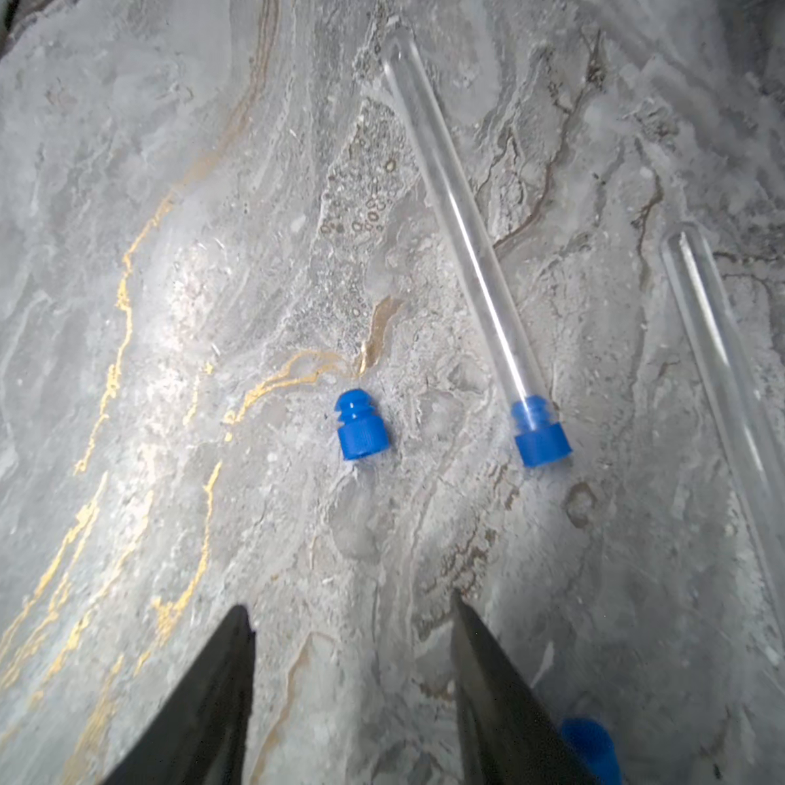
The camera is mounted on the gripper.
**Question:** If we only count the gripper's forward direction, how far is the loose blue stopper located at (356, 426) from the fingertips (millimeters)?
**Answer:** 60 mm forward.

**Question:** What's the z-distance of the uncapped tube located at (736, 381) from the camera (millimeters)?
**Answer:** Maybe 160 mm.

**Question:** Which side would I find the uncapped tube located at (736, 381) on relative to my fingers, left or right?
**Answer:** Right for the uncapped tube located at (736, 381).

